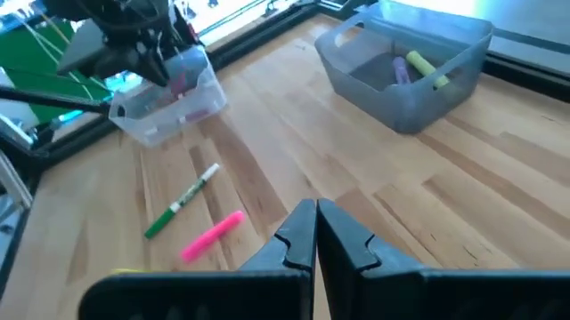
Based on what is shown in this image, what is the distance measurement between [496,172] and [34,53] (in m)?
3.145

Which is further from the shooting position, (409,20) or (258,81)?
(258,81)

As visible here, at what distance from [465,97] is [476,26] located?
0.265 ft

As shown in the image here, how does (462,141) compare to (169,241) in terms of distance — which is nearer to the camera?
(462,141)

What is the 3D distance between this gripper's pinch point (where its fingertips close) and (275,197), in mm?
254

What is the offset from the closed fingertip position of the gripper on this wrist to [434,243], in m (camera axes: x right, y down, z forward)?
(0.121, 0.056, 0.155)

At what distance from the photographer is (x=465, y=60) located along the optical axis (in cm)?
30.7

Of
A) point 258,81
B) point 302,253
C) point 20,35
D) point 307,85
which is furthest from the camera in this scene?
point 20,35

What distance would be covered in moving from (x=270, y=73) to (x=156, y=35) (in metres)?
0.211

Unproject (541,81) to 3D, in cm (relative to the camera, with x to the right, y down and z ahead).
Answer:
(28.7, -9.2, 32.9)

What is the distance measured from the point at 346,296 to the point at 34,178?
76.2 centimetres

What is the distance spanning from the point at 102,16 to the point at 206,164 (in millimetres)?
246

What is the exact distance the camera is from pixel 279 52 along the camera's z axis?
0.620 metres

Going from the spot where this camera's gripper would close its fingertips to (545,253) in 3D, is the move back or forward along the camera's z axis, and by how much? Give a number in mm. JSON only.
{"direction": "forward", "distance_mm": 121}

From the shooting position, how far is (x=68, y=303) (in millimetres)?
358

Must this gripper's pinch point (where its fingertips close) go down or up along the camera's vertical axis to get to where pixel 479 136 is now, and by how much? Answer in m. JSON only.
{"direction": "up", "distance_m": 0.046}

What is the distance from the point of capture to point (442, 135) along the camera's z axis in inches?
13.38

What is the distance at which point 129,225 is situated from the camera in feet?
1.366

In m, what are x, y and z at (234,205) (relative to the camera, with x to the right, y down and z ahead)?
(-0.071, 0.057, 0.374)

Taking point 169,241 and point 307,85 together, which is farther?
point 307,85

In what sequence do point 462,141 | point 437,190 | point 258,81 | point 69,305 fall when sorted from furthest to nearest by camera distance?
point 258,81 → point 69,305 → point 462,141 → point 437,190

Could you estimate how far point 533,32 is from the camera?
395mm

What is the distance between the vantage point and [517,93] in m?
0.343

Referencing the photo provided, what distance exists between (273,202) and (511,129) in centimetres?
27.9

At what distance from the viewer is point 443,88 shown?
12.59 inches

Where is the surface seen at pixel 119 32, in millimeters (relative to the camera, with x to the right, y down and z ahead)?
(-242, -184, 409)

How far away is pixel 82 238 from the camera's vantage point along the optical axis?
0.432 meters
